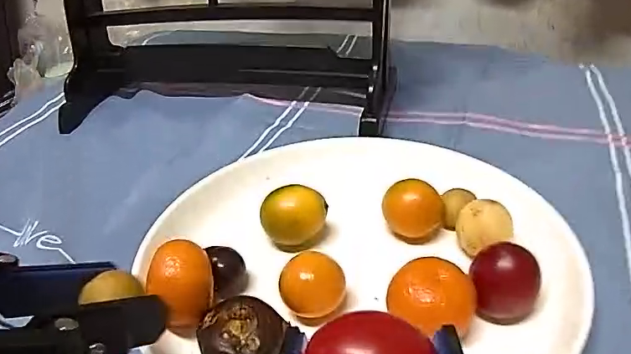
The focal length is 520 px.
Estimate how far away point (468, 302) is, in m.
0.248
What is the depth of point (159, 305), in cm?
16.5
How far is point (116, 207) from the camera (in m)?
0.366
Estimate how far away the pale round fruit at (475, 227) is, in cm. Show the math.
Actual size: about 3.5 cm
Edge pixels: (457, 236), (508, 212)
Size in the image = sqrt((508 - 457)^2 + (236 - 212)^2) = 56 px
Depth = focal length * actual size / size in the image = 520 * 3.5 / 56 = 32.5 cm
